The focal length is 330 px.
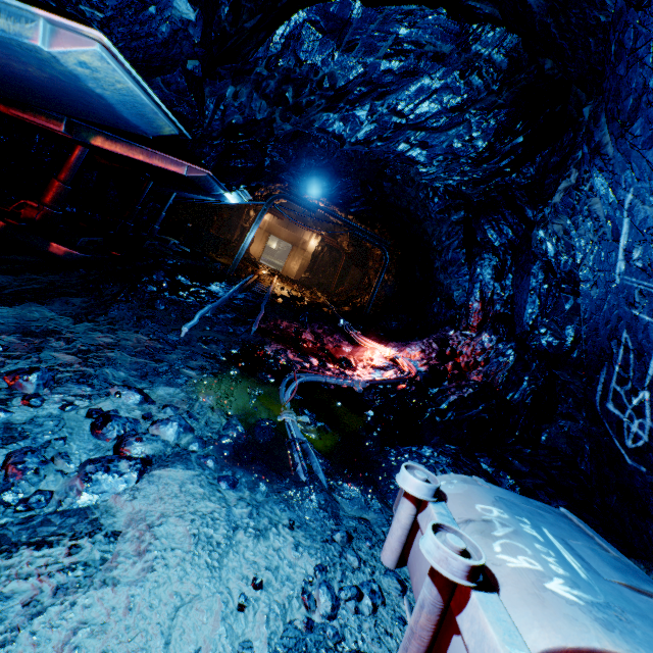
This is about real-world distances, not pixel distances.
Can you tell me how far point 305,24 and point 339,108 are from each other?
83 cm

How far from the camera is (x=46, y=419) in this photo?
6.81 ft

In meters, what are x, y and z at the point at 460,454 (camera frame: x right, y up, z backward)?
(1.53, -1.46, -3.72)

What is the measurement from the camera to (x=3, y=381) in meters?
2.18

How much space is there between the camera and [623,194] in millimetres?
2291

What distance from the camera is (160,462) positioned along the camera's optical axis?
7.12 feet

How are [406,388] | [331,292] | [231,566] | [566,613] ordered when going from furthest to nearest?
[331,292] > [406,388] > [231,566] > [566,613]

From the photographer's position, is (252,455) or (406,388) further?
(406,388)

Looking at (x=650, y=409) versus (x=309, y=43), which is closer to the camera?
(x=650, y=409)

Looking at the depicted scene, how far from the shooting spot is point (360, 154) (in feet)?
24.6

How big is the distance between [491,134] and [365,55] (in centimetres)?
165

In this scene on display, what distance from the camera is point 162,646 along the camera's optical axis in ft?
4.08

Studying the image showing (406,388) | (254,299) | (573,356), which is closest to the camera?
(573,356)

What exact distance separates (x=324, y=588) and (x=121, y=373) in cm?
237

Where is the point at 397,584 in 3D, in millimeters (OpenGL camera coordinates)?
(431, -1567, -1985)

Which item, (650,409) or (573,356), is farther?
(573,356)

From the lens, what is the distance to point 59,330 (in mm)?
3086

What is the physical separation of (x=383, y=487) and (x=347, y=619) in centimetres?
152

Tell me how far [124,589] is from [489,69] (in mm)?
5045

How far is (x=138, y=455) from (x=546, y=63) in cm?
528

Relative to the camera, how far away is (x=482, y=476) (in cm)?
329

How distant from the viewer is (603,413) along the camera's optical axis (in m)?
2.79

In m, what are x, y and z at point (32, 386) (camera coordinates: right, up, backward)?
(-1.98, -0.40, -2.20)
